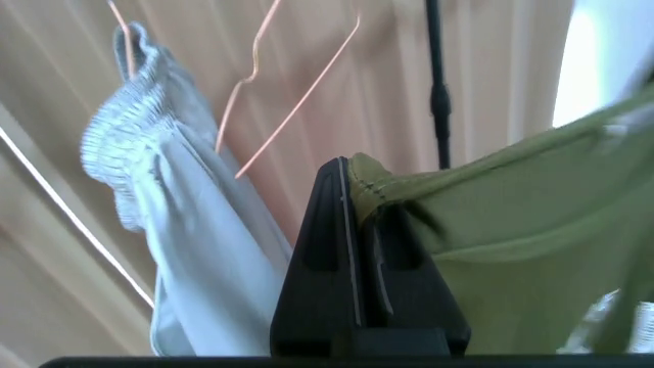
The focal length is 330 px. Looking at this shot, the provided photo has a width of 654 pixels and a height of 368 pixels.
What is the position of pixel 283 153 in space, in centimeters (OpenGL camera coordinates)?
(-8.5, 7.0, -74.5)

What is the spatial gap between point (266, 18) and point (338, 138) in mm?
304

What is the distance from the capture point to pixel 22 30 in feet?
1.606

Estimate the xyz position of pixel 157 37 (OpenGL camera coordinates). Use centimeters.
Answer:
(-28.5, 25.9, -57.4)

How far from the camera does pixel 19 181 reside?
0.541 meters

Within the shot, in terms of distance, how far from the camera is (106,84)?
1.796 feet

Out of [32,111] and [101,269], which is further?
[101,269]

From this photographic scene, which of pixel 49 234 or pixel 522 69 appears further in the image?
pixel 522 69

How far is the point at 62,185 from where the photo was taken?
56.8 centimetres

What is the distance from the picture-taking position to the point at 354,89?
75.2 centimetres

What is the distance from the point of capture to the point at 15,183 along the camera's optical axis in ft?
1.777

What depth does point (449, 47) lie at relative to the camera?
0.816 m

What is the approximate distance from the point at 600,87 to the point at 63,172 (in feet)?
4.485

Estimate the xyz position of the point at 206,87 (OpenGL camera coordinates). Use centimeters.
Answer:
(-21.5, 18.4, -62.1)

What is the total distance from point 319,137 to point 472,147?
0.510m

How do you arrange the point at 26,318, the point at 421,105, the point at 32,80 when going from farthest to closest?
the point at 421,105 > the point at 26,318 > the point at 32,80

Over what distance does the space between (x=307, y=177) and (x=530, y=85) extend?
760mm

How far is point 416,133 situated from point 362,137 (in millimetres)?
168

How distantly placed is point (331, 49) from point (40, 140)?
0.545 m

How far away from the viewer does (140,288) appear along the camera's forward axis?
0.713 m

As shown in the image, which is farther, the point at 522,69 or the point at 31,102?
the point at 522,69

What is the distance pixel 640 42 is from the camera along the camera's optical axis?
34.02 inches

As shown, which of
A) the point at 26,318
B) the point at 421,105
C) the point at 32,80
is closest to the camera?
the point at 32,80
